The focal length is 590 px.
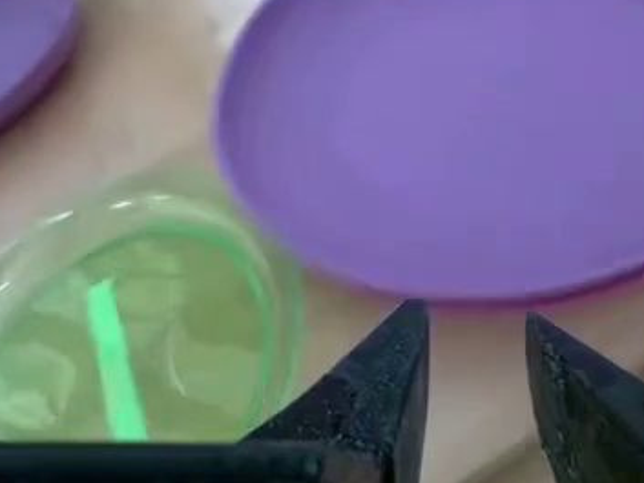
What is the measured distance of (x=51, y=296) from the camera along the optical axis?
0.256 meters

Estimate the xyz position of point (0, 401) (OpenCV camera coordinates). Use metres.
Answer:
(-0.116, 0.058, 0.238)

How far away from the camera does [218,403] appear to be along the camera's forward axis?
19.8cm

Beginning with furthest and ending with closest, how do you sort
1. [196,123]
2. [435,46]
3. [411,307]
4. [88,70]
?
[88,70] > [196,123] > [435,46] > [411,307]

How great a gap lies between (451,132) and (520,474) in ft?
0.385

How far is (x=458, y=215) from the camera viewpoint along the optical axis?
0.592ft

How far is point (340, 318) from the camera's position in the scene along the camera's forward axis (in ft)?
0.637

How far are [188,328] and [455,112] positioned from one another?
122 millimetres

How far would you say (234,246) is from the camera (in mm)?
230

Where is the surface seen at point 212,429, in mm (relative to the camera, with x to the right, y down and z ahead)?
(-33, 59, 195)

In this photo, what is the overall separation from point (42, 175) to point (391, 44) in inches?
9.55

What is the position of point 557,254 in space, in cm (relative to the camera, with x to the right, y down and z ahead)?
(6.3, 0.4, 15.2)

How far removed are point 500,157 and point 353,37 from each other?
0.087m

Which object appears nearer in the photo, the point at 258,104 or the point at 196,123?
the point at 258,104

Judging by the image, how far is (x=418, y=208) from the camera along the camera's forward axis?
0.187 meters

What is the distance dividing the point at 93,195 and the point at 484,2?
0.614ft

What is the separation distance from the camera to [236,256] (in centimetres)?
22.7

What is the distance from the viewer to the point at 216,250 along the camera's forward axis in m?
0.232

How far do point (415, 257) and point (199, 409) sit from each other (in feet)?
0.288

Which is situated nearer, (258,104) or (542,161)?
(542,161)

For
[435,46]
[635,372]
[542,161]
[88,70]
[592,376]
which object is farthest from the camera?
[88,70]

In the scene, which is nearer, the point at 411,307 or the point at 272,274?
the point at 411,307

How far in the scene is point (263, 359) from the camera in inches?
7.86
